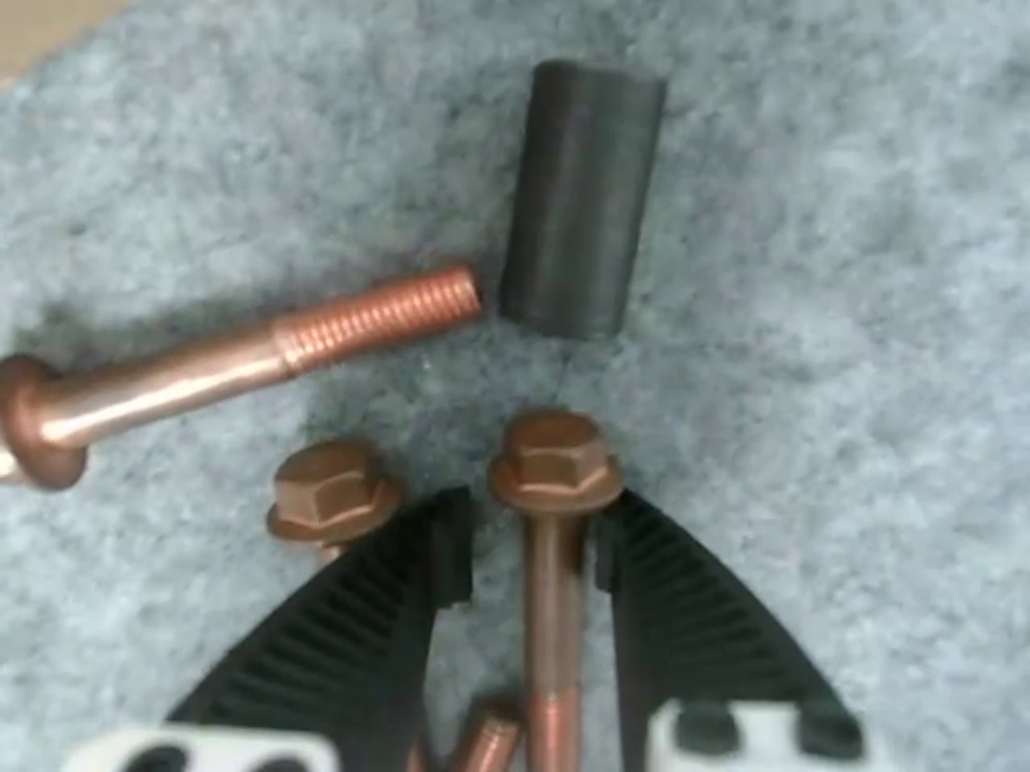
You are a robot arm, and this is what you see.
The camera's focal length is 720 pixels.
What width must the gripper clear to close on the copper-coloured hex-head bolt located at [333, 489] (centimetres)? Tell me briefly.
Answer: It's about 1.8 cm across.
